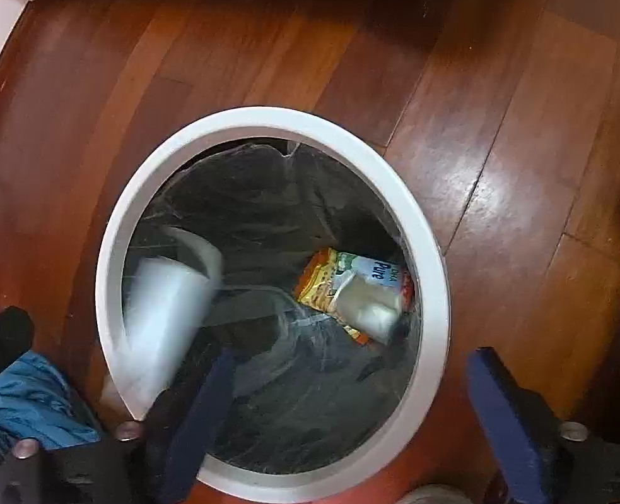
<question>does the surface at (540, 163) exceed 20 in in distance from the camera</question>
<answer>No</answer>
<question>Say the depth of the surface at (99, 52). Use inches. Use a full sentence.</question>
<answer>The z-distance from the camera to the surface at (99, 52) is 29.6 in.</answer>
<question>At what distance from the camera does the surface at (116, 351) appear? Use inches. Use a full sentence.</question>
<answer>The photo places the surface at (116, 351) at a depth of 10.4 in.</answer>
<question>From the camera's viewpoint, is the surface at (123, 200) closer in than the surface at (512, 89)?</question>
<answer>Yes</answer>
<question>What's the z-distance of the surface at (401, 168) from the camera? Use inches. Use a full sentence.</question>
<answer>The depth of the surface at (401, 168) is 18.5 in.</answer>
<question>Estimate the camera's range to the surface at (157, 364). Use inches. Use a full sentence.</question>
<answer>The estimated depth of the surface at (157, 364) from the camera is 10.7 in.</answer>
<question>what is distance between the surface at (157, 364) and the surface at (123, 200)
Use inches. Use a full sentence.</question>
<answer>Going straight from the surface at (157, 364) to the surface at (123, 200) covers 4.8 in.</answer>
